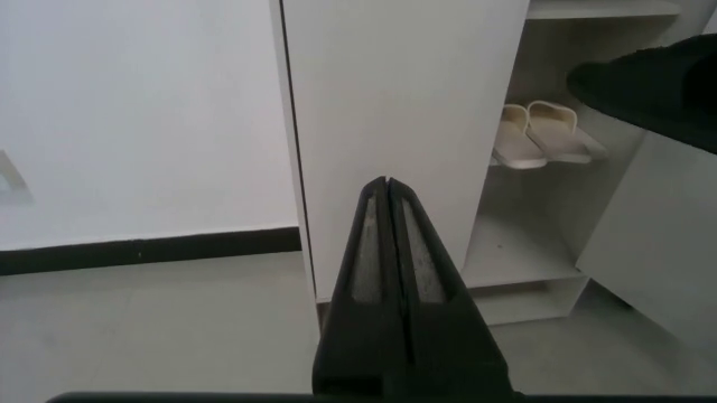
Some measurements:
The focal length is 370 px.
what is distance of the spot at 141,361 to the camera
No need to be exact.

67 centimetres

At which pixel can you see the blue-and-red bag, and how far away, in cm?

The camera can't see the blue-and-red bag from here.

Where in the image can you see the grey floor?

168,325

Which of the spot at 126,338 or the spot at 325,244 is the shorter distance from the camera?

the spot at 325,244

